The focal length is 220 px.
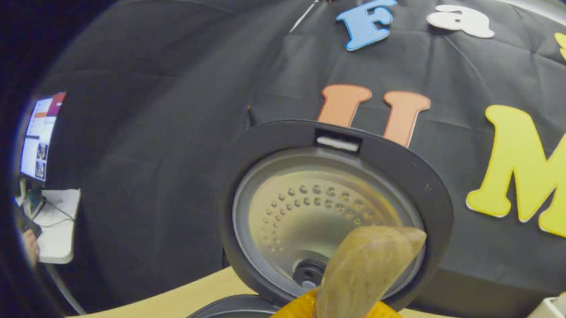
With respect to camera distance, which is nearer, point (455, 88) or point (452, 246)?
point (452, 246)

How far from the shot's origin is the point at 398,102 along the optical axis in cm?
53.1

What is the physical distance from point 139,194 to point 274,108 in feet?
1.956

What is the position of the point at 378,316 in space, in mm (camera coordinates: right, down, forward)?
(45, 88, 78)

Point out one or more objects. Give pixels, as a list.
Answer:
- lid [335, 213]
- wooden spoon [366, 274]

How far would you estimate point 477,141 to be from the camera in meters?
0.374

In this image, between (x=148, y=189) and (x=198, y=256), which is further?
(x=198, y=256)

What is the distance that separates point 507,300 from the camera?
20.7cm

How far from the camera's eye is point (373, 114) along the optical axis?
1.865 feet

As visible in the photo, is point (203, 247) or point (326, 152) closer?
point (326, 152)

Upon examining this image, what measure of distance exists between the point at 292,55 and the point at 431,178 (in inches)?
33.72

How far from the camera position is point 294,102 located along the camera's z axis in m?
0.733

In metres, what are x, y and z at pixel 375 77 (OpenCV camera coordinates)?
(0.254, -0.291, 0.594)

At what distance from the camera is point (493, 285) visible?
0.252 metres

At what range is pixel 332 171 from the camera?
142mm

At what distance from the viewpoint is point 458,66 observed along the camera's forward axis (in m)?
0.437

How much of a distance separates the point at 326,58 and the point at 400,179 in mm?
742

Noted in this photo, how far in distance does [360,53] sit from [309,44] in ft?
0.748
